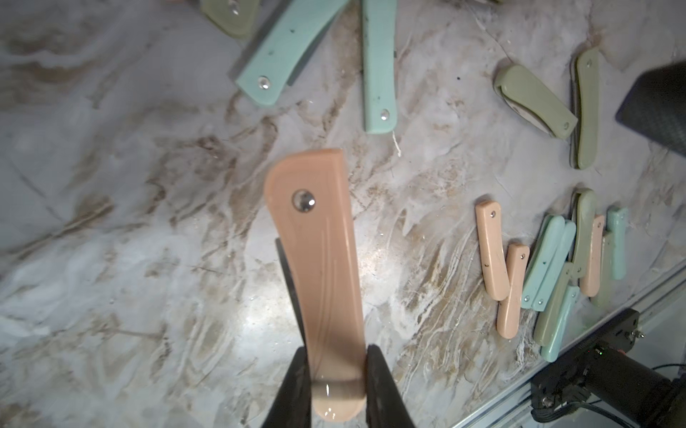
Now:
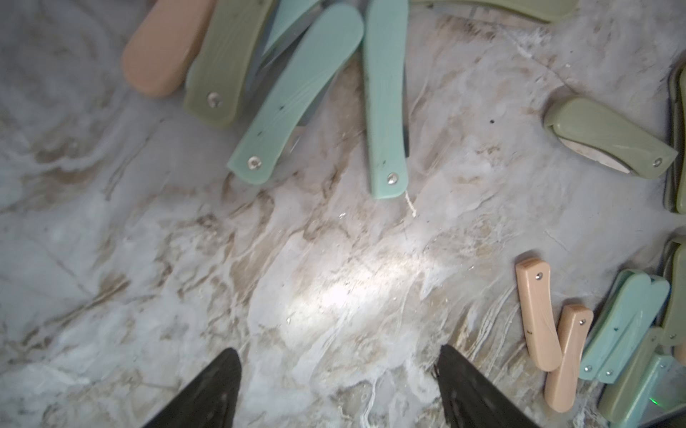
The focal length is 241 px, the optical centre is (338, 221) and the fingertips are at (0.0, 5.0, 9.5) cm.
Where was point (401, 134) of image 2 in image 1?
[393, 75]
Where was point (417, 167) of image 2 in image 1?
[403, 110]
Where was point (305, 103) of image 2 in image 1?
[314, 32]
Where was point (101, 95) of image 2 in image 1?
out of view
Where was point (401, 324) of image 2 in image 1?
[387, 260]
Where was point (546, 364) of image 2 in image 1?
[499, 294]
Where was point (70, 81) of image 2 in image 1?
out of view
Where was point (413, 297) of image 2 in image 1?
[397, 233]
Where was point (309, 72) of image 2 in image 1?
[318, 3]
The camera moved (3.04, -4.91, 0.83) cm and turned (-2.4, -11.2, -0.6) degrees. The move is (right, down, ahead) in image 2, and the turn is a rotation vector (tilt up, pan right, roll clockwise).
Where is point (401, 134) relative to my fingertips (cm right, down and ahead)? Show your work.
Match in image 1: (393, 75)
Lens distortion: small
Corrected for the turn = (393, 75) rotated by (2.4, 11.2, 0.6) degrees = (450, 51)
Parallax in y = 51 - 134 = -83 px
Pixels from centre = 51 - 221 = -170 px
Depth = (focal length * move down - pixels from centre * move ahead) / parallax = (241 * (-4.91) - (-170) * 0.83) / (-83) = (-1183.31 - (-141.1)) / (-83) = -1042.21 / (-83) = 12.6 cm
Right of the camera ≈ 3.3 cm
Down from the camera ≈ -4.3 cm
Offset = (right, down, depth) - fingertips = (3.3, -4.3, 12.6) - (0.0, 5.0, 9.5) = (3.3, -9.3, 3.1) cm
Between the fingers? no
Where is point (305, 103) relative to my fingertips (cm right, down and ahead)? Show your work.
Match in image 1: (314, 32)
Lens distortion: small
Corrected for the turn = (314, 32) rotated by (2.4, 11.2, 0.6) degrees = (363, 15)
Parallax in y = 15 - 103 = -88 px
Pixels from centre = 15 - 221 = -206 px
Depth = (focal length * move down - pixels from centre * move ahead) / parallax = (241 * (-4.91) - (-206) * 0.83) / (-88) = (-1183.31 - (-170.98)) / (-88) = -1012.33 / (-88) = 11.5 cm
Right of the camera ≈ -1.6 cm
Down from the camera ≈ -5.3 cm
Offset = (right, down, depth) - fingertips = (-1.6, -5.3, 11.5) - (0.0, 5.0, 9.5) = (-1.6, -10.3, 2.0) cm
Between the fingers? no
